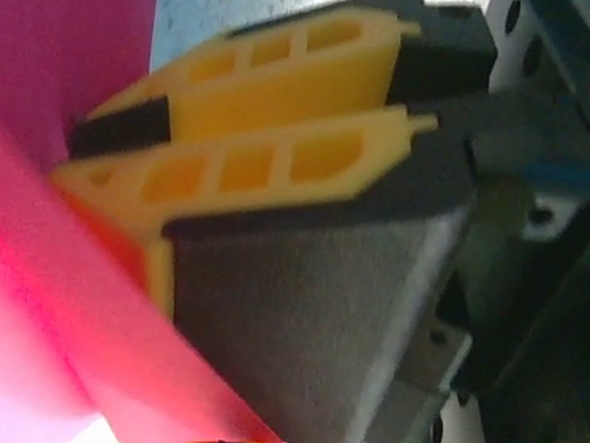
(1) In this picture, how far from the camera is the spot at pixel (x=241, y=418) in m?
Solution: ~0.096 m
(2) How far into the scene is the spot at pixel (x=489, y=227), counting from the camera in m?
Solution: ~0.082 m
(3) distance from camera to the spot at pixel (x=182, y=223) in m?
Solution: ~0.081 m
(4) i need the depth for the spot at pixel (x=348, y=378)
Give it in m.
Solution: ~0.092 m
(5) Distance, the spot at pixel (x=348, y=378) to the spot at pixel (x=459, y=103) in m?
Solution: ~0.042 m
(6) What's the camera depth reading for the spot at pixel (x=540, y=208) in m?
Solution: ~0.080 m
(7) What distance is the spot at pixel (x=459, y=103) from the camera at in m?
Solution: ~0.090 m
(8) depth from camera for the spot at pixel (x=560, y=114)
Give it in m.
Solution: ~0.087 m
